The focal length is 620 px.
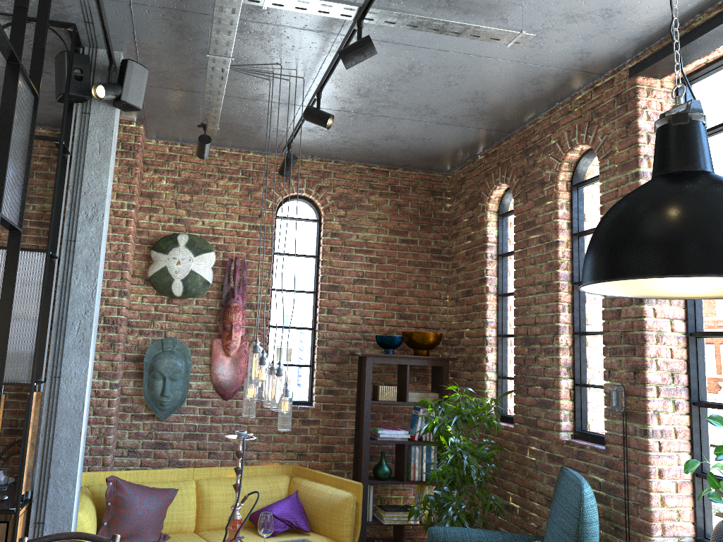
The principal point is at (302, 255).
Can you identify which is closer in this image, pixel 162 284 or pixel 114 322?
pixel 114 322

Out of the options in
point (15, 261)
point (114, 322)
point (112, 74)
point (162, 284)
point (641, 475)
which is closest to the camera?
point (15, 261)

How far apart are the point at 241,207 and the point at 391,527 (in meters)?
2.89

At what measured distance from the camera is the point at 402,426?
17.0 ft

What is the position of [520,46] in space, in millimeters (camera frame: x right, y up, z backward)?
(1070, 1023, -3058)

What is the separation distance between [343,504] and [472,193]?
2635mm

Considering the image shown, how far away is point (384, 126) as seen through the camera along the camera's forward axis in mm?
4588

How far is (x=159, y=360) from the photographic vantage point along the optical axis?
4.78m

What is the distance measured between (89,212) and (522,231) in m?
2.86

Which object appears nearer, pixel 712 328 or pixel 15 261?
pixel 15 261

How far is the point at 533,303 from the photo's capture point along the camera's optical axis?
162 inches

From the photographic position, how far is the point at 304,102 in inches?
166

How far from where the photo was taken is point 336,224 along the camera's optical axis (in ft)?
17.5

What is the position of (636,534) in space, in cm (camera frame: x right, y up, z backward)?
(165, -138, -306)

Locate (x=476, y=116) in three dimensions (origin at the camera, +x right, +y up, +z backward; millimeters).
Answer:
(1200, 961, -4304)

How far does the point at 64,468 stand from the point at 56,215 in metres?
1.35

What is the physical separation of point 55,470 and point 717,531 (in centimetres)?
307

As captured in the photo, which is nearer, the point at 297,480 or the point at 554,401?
the point at 554,401

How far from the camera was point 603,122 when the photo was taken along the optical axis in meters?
3.57

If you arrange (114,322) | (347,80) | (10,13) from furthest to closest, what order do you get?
(114,322), (347,80), (10,13)

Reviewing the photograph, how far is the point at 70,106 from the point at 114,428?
230cm

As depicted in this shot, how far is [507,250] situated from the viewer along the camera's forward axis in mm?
4779

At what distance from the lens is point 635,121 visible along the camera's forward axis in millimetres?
3308
